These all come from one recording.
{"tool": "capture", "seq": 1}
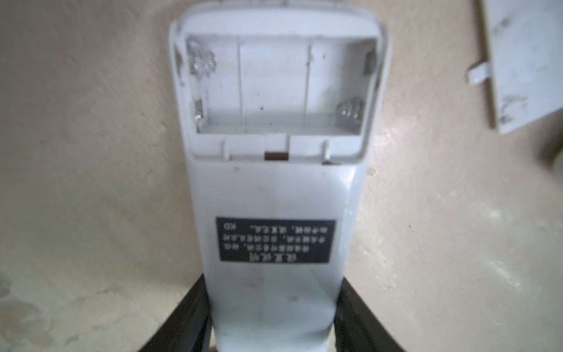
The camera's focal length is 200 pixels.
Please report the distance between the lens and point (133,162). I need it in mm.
Roughly 71 millimeters from the viewpoint.
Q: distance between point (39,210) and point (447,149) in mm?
Somewhere around 158 millimeters.
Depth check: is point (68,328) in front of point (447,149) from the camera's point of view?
no
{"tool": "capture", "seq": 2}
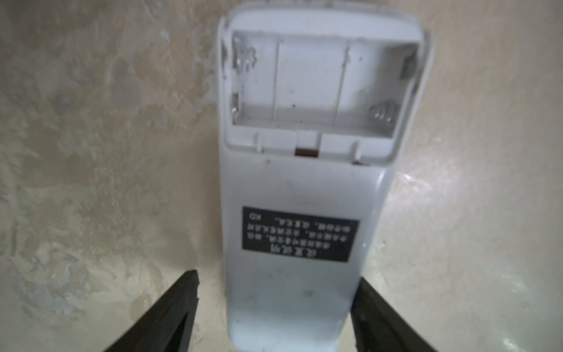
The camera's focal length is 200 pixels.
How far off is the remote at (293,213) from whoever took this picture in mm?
63 millimeters.
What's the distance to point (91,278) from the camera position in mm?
It's about 113 millimeters away.
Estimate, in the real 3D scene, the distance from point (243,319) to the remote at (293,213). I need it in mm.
Roughly 55 millimeters.
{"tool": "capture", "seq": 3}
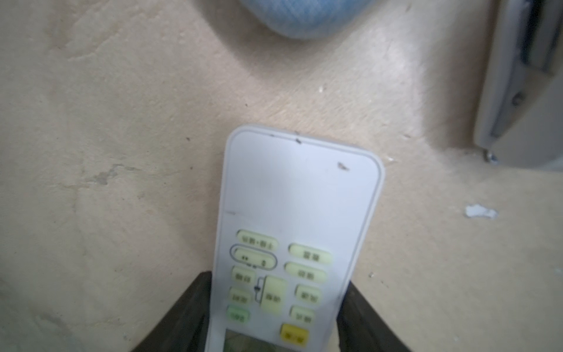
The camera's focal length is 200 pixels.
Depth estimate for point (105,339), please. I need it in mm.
I'd estimate 135 millimeters.
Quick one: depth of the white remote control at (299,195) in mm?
Its depth is about 74 millimeters.
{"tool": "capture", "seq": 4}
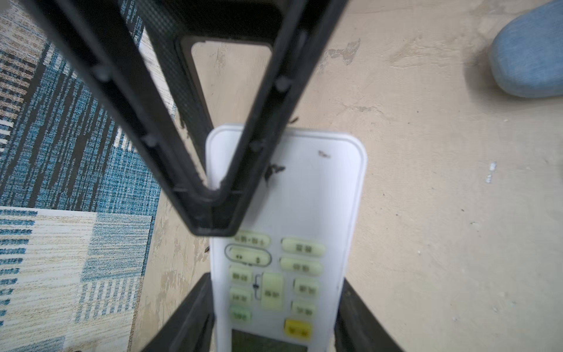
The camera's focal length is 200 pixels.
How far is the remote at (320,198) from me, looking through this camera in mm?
I'd say 66 millimeters.
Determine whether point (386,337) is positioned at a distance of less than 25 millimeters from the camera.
no
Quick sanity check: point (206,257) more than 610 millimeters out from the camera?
no
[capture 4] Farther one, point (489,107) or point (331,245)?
That's point (489,107).
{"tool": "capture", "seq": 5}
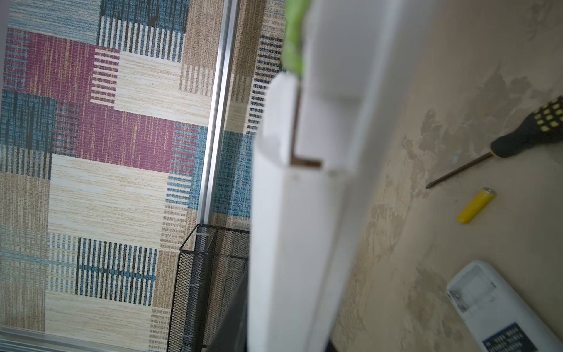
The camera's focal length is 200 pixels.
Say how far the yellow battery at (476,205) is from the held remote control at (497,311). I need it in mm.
Best guess: 89 millimeters.
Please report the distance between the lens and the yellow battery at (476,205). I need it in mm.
207 millimeters or so.
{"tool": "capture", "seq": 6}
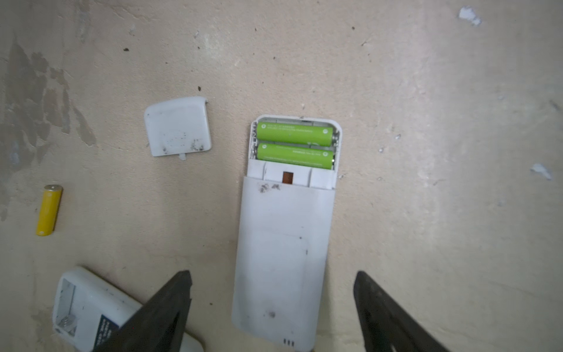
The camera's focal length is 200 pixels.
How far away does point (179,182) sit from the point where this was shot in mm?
145 millimeters, roughly.
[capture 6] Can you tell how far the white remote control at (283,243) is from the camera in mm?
Looks like 114 millimeters.
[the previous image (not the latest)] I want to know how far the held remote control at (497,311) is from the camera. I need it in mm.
It's 169 millimeters away.
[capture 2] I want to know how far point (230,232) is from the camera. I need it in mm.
Somewhere near 68 millimeters.
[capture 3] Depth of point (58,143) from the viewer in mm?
Estimated at 99 millimeters.
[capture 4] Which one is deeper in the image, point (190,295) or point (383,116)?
Point (383,116) is the more distant one.
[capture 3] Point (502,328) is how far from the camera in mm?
Maybe 90 millimeters.
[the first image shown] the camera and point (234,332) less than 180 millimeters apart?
yes
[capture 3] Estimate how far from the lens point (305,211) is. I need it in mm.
I'd say 74 millimeters.
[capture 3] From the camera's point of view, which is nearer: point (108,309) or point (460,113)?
The nearer one is point (460,113).
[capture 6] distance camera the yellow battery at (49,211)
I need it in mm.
168 millimeters, roughly.
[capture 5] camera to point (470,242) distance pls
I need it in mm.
215 millimeters.
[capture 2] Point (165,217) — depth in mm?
Somewhere near 91 millimeters.
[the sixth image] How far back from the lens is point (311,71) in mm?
Around 117 millimeters.
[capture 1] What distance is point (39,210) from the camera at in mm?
Around 76 millimeters.
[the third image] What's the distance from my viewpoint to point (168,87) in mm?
Approximately 84 millimeters.
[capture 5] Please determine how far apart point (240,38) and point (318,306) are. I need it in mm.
Straight line: 602 millimeters.
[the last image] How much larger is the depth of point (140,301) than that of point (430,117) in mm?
57 millimeters, approximately.
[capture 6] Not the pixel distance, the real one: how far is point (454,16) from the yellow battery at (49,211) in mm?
Around 309 millimeters, point to point.
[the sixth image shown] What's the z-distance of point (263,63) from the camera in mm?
Its depth is about 123 millimeters.
